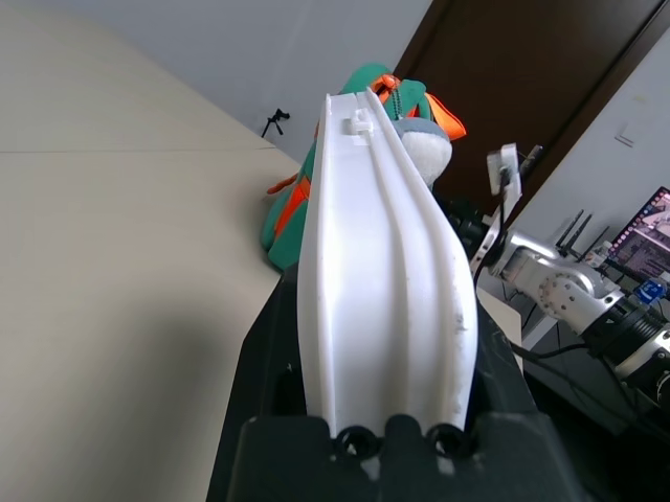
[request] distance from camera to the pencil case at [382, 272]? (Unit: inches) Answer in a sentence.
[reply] The pencil case at [382, 272] appears at a camera distance of 3.2 inches.
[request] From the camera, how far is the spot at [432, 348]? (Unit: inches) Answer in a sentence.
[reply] The spot at [432, 348] has a depth from the camera of 3.0 inches.
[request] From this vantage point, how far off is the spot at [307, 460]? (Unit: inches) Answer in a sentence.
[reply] The z-distance from the camera to the spot at [307, 460] is 2.4 inches.
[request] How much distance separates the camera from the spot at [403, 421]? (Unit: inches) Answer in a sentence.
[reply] The depth of the spot at [403, 421] is 2.6 inches.
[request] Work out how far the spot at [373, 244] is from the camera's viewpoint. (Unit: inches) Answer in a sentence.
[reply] Looking through the camera, the spot at [373, 244] is about 3.4 inches away.
